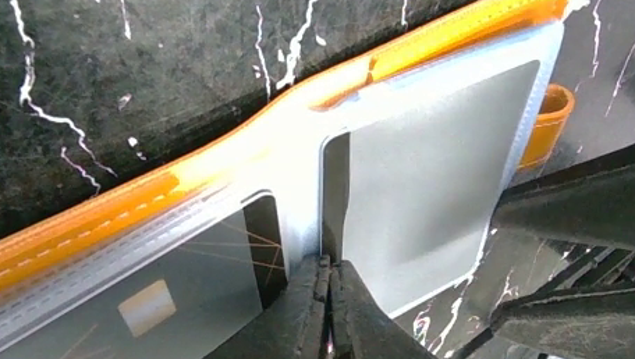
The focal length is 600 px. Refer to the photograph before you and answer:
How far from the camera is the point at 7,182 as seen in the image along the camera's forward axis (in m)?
0.085

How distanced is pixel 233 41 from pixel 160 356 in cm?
5.9

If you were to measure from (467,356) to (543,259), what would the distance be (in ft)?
0.224

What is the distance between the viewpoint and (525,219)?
0.175m

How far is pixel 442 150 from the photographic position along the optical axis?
135 mm

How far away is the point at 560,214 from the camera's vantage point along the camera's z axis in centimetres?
17.1

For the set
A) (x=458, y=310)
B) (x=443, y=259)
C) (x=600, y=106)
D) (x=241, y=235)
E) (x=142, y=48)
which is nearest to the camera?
(x=142, y=48)

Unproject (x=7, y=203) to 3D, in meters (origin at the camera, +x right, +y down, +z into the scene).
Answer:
(-0.044, 0.004, 0.087)

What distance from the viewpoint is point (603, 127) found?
0.780 feet

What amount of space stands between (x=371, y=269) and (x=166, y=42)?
0.290ft

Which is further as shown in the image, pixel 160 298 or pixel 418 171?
pixel 418 171

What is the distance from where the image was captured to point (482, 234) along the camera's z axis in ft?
0.581

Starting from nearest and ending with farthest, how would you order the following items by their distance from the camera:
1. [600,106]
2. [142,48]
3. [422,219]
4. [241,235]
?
[142,48] < [241,235] < [422,219] < [600,106]

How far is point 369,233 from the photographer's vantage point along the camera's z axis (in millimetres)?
143

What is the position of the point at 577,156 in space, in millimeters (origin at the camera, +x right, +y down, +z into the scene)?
(104, -9, 238)

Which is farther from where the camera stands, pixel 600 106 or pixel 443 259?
pixel 600 106

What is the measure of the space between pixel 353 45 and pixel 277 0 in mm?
22

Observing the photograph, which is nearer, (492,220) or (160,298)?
(160,298)

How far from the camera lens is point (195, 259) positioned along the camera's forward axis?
0.102 meters

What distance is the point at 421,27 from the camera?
12.0 cm

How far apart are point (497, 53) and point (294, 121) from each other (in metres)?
0.048

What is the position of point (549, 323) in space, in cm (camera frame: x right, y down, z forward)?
(5.7, 3.5, 14.4)

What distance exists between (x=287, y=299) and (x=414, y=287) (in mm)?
77
